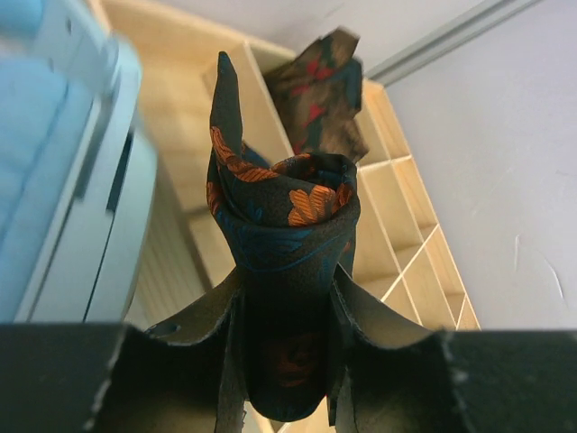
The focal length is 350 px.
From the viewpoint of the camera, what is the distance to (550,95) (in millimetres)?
441

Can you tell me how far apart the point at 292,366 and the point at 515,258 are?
0.500 meters

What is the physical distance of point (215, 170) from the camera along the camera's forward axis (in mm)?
107

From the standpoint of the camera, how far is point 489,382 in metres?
0.030

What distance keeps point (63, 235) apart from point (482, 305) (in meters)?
0.579

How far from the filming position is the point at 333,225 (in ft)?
0.318

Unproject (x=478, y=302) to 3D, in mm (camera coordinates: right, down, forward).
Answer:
(279, 128, 531)

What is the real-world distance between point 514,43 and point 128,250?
0.541 m

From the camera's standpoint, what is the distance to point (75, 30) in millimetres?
137

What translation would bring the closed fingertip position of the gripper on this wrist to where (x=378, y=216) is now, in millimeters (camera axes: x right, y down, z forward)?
(82, -20, 188)

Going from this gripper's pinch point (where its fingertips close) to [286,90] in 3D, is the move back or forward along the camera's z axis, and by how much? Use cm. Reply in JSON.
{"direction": "forward", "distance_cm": 9.7}

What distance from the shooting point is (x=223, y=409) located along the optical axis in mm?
66

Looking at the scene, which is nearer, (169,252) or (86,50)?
(86,50)

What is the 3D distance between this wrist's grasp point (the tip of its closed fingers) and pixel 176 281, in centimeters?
5.4

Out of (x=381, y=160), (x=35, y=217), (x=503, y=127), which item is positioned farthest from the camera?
(x=503, y=127)

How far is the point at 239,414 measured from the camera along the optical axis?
0.275 feet

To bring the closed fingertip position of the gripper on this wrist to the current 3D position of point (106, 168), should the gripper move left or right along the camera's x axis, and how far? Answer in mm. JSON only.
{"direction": "left", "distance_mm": 43}

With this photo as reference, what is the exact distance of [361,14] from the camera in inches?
13.57

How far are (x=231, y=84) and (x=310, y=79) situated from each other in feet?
0.479

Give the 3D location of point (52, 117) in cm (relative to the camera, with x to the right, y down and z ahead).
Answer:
(-5.8, -2.4, 8.4)

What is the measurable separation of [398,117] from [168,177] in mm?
435

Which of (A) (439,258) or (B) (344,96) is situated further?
(A) (439,258)

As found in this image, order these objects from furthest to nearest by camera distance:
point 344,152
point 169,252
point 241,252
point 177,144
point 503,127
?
point 503,127 > point 344,152 > point 177,144 > point 169,252 > point 241,252

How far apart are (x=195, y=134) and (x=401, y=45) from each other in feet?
1.160

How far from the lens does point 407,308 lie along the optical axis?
0.336 metres

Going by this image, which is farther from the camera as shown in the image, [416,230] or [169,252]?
[416,230]

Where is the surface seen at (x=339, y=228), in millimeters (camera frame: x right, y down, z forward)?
(13, 3, 98)
